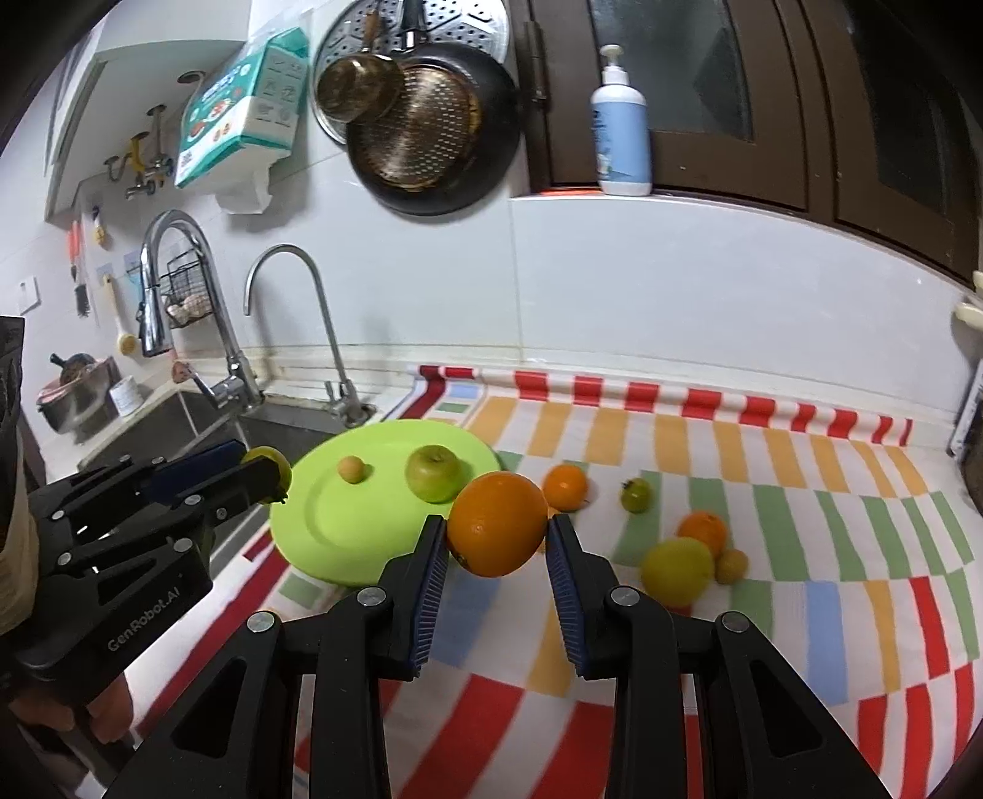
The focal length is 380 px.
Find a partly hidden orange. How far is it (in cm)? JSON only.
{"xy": [496, 522], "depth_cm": 11.0}
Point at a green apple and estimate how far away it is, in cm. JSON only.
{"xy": [431, 467], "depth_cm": 30.8}
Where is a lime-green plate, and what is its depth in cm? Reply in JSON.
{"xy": [339, 531], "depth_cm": 30.3}
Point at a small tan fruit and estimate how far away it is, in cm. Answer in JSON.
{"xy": [349, 467], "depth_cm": 34.8}
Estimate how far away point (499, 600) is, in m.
0.246
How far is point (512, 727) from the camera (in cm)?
16.6
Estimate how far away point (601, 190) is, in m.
0.371
